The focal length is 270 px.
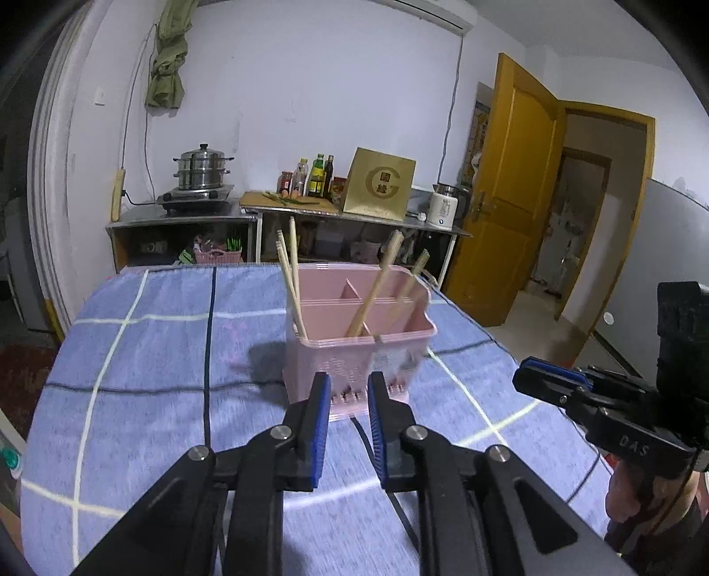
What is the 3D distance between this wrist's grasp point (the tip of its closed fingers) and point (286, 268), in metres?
0.14

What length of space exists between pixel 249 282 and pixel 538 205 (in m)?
2.00

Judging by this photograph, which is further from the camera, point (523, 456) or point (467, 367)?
point (467, 367)

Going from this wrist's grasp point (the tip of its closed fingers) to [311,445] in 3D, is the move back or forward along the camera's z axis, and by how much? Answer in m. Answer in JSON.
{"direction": "back", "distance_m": 0.057}

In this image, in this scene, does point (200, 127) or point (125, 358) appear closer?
point (125, 358)

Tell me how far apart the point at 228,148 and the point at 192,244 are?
606 millimetres

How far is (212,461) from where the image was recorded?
0.203 ft

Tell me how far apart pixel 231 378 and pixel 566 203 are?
13.877 ft

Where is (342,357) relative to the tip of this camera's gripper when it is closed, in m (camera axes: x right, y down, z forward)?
(-0.008, 0.009, 0.115)

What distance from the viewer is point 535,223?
1.61m

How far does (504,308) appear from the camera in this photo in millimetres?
1998

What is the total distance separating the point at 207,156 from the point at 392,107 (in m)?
1.11

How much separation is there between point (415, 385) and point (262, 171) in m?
1.47

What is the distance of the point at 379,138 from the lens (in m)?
1.41

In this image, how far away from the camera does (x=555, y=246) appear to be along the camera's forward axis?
297.7 cm

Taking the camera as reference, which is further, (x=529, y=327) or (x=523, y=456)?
(x=529, y=327)

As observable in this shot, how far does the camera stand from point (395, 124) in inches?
54.19

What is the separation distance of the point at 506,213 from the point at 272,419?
1.79 meters

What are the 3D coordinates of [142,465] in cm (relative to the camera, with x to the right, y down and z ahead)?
(-20.3, 15.1, 17.3)

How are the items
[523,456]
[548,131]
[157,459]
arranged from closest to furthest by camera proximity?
1. [157,459]
2. [523,456]
3. [548,131]

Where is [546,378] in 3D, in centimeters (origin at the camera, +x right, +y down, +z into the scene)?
(12.1, 4.3, 13.4)

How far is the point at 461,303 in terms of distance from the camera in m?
1.75

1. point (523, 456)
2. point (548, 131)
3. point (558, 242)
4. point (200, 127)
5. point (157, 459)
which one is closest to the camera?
point (157, 459)

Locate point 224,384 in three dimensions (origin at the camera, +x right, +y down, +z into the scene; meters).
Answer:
(-0.151, 0.089, 0.292)

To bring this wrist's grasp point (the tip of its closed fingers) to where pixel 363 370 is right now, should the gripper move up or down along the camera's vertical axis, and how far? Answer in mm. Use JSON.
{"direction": "down", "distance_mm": 26}

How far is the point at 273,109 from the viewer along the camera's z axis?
1.17m

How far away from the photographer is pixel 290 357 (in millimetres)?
277
